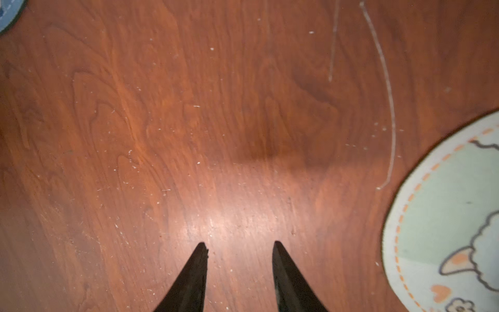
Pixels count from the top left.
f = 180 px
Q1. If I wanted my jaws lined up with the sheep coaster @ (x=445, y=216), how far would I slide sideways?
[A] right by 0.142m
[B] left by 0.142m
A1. [A]

